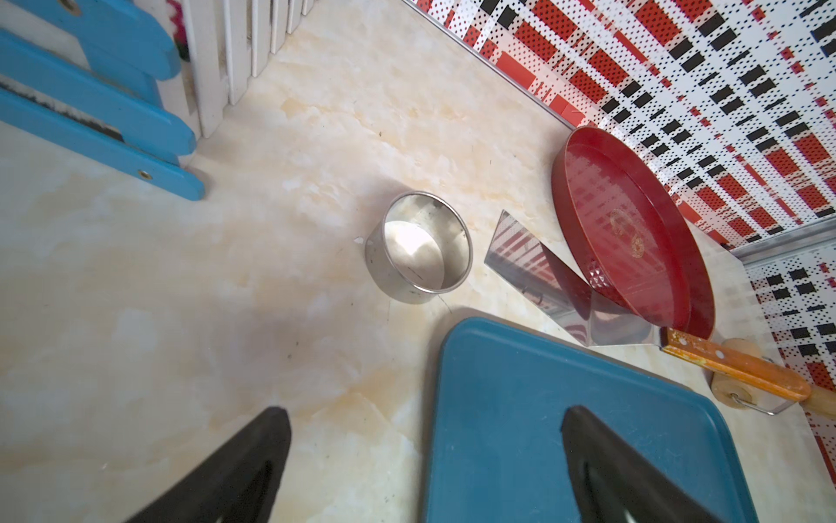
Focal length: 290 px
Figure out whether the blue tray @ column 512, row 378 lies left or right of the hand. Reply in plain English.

I'd say right.

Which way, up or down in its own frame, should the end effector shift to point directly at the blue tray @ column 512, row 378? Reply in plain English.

The gripper should go down.

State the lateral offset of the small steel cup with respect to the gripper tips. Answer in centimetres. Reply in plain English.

About 0.2 cm left, I think.

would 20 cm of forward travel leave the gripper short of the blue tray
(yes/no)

no

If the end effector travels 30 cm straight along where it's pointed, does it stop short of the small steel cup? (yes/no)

no

